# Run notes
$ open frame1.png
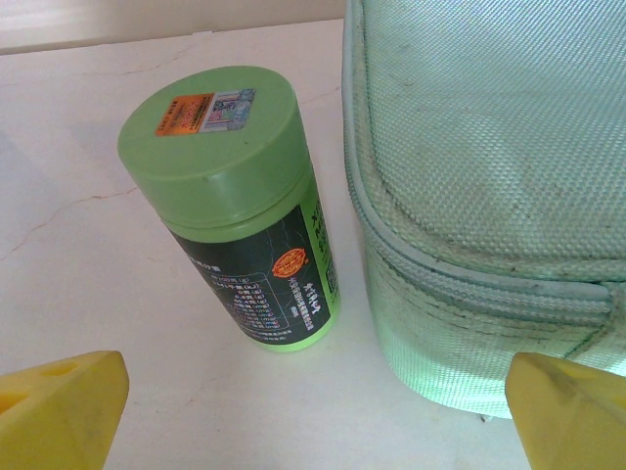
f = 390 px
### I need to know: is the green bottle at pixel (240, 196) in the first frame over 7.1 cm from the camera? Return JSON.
{"answer": true}

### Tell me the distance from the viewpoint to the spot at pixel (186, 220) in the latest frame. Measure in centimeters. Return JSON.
{"answer_cm": 9.9}

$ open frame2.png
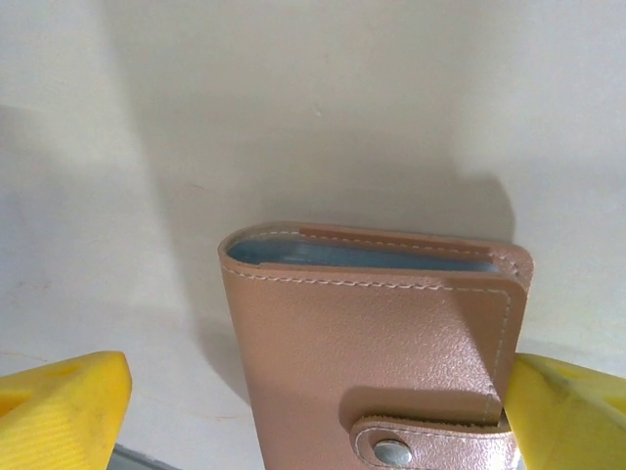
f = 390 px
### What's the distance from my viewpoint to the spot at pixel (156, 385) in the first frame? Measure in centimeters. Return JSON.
{"answer_cm": 16.8}

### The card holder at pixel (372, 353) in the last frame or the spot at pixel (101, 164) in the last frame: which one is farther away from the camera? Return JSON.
{"answer": "spot at pixel (101, 164) in the last frame"}

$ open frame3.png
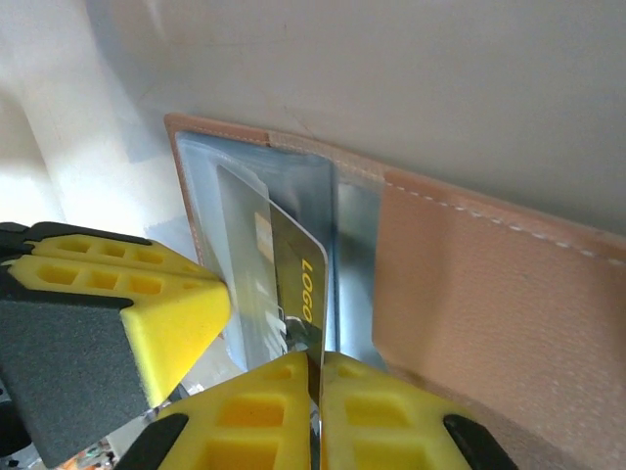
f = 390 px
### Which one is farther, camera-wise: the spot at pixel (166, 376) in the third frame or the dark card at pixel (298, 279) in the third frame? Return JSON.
{"answer": "spot at pixel (166, 376) in the third frame"}

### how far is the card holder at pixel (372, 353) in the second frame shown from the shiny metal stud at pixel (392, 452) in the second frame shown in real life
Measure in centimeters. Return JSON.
{"answer_cm": 2.9}

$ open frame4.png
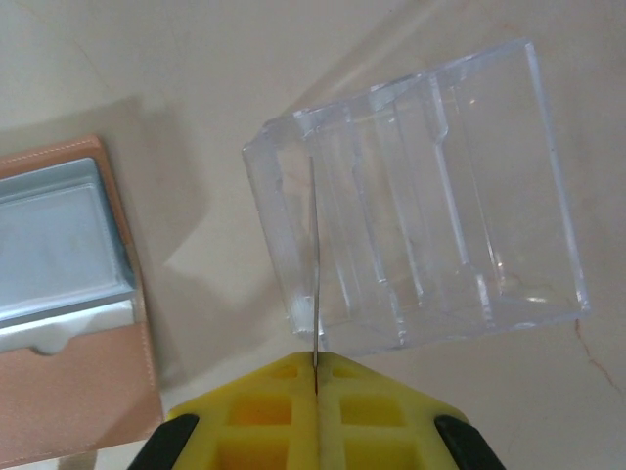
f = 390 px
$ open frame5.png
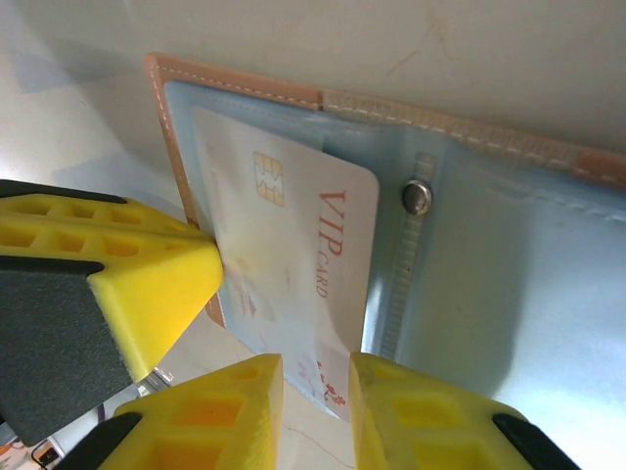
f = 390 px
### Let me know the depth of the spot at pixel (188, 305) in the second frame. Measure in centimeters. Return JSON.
{"answer_cm": 13.9}

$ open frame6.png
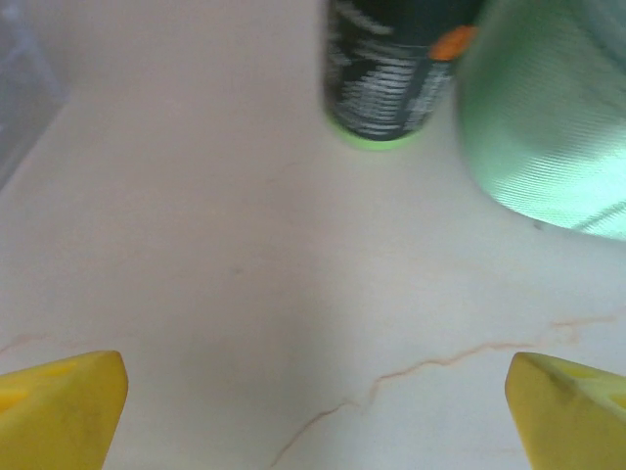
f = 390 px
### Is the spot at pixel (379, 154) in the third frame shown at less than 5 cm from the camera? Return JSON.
{"answer": false}

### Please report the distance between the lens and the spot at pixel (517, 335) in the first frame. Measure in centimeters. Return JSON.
{"answer_cm": 9.1}

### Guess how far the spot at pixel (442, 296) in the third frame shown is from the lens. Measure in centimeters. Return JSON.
{"answer_cm": 7.3}

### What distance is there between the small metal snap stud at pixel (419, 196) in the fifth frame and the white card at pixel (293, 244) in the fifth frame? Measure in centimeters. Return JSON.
{"answer_cm": 3.6}

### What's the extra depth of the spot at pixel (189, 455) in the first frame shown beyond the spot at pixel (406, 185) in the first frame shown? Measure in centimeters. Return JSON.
{"answer_cm": 5.3}

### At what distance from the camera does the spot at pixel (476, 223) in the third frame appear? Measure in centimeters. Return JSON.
{"answer_cm": 6.3}

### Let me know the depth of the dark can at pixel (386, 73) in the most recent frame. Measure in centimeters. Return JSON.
{"answer_cm": 11.9}

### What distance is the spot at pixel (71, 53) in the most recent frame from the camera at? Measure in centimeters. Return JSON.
{"answer_cm": 18.1}

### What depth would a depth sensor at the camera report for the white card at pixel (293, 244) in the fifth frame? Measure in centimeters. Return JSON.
{"answer_cm": 9.7}

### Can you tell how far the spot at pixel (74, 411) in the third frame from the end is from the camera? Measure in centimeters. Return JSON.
{"answer_cm": 19.6}

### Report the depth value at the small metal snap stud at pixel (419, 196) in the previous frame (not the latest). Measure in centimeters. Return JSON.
{"answer_cm": 7.2}

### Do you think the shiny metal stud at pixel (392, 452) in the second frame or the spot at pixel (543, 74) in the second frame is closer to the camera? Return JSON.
{"answer": "spot at pixel (543, 74) in the second frame"}

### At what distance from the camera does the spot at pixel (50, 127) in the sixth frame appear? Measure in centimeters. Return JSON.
{"answer_cm": 17.2}

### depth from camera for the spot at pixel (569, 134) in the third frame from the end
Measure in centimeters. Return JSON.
{"answer_cm": 19.4}

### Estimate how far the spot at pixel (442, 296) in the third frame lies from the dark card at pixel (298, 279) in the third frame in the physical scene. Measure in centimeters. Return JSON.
{"answer_cm": 3.3}

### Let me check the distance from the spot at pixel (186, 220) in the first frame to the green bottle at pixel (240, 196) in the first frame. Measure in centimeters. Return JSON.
{"answer_cm": 1.7}

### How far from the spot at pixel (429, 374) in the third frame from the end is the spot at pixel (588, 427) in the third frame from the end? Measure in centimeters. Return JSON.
{"answer_cm": 9.2}

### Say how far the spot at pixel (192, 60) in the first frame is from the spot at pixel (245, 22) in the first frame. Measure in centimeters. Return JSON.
{"answer_cm": 9.9}

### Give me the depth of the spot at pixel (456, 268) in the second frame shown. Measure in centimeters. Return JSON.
{"answer_cm": 9.0}

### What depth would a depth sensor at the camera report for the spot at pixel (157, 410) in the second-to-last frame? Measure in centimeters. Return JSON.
{"answer_cm": 6.4}

